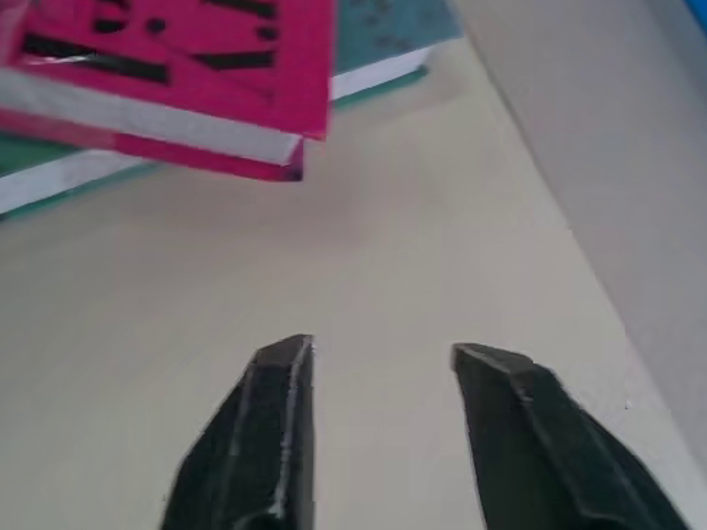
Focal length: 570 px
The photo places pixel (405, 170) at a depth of two hundred twenty-six millimetres.
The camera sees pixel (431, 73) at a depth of two hundred forty-seven millimetres.
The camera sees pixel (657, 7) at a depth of three hundred fifteen millimetres.
